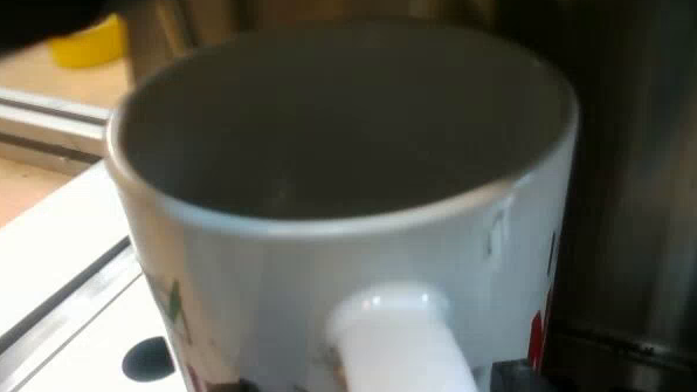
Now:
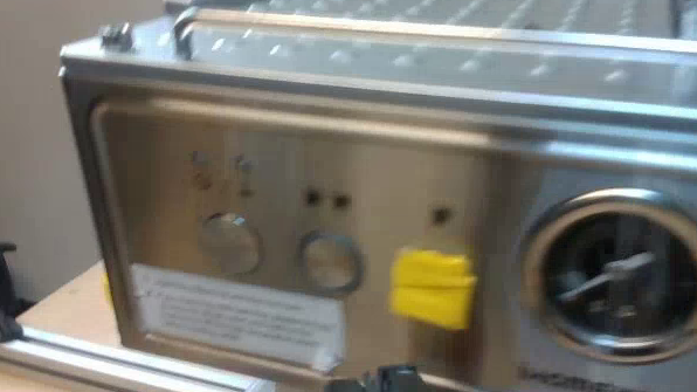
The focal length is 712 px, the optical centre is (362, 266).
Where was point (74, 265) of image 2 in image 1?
hidden
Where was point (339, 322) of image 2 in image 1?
out of view
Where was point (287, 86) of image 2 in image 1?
out of view
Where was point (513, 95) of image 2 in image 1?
out of view
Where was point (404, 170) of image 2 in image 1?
out of view
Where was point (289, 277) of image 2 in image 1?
out of view
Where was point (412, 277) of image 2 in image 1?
out of view
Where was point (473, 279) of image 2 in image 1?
out of view
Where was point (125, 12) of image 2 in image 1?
out of view
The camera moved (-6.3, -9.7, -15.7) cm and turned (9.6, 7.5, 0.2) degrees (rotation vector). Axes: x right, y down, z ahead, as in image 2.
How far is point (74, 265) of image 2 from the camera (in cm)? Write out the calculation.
Match in image 1: hidden, so can't triangulate
Depth ≈ 109.0 cm
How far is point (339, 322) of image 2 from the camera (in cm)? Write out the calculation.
Match in image 1: out of view, so can't triangulate
Depth ≈ 20.7 cm
